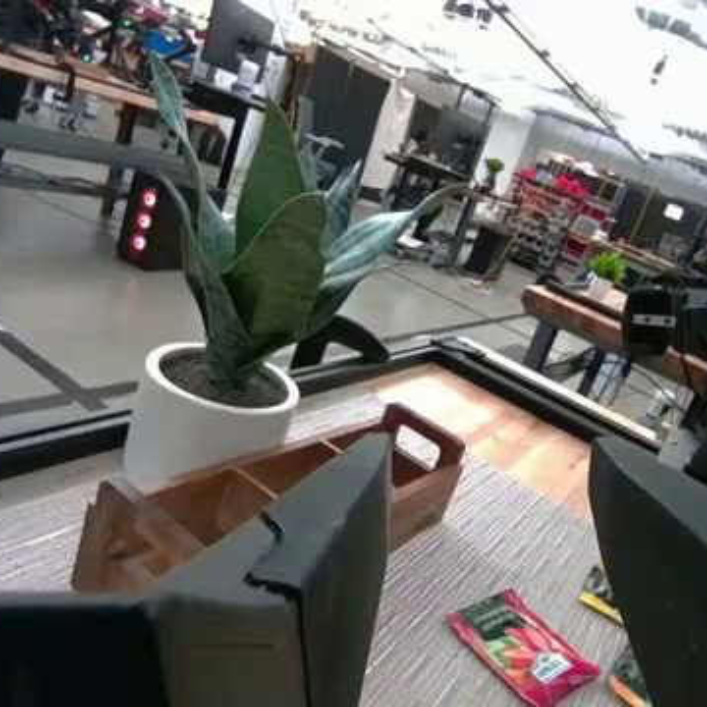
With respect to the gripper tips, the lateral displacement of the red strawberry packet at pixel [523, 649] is 0.032 m right.
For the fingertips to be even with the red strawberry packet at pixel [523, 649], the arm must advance 0.179 m.
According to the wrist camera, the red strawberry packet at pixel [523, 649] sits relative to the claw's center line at 0.216 m down.
